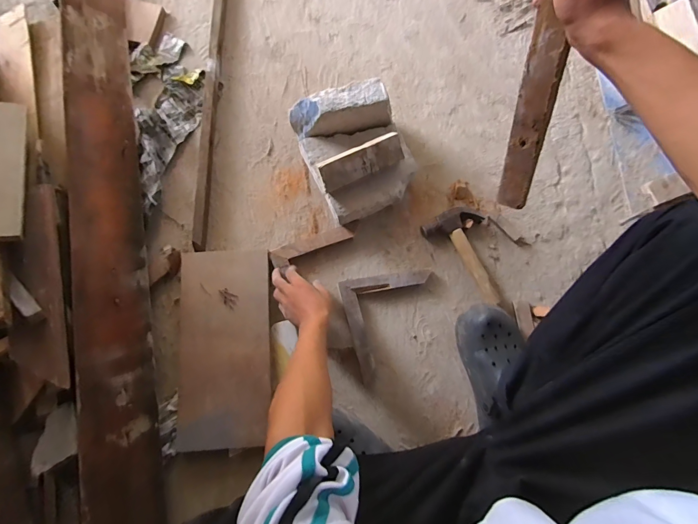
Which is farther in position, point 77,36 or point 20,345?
point 77,36

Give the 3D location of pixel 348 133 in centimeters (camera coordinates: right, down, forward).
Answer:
(0.0, -26.6, 72.1)

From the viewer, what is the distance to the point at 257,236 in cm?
74.8

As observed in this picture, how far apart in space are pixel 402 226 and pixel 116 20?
0.815 m

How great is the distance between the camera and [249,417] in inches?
25.23

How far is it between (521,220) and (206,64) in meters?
0.798

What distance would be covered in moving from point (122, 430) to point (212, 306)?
0.821 feet

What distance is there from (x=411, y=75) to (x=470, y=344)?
2.063 feet

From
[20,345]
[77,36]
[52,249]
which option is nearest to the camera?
[20,345]

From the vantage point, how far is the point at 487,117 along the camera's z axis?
81.0cm

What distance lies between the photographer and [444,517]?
14.11 inches

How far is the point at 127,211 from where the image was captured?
711 millimetres

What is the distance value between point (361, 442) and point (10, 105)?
986 millimetres

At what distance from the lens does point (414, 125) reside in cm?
80.1

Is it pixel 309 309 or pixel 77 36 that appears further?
pixel 77 36

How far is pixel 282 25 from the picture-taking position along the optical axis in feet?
2.819

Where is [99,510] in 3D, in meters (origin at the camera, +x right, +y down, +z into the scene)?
(-0.386, 0.385, 0.541)

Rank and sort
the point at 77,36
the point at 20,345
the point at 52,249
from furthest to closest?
the point at 77,36 → the point at 52,249 → the point at 20,345

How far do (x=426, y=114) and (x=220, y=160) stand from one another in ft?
1.587

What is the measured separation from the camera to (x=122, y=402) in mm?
613

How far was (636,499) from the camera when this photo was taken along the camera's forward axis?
294 millimetres

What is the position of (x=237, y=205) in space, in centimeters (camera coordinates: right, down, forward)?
(-24.2, -12.3, 76.1)

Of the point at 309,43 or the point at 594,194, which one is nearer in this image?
the point at 594,194
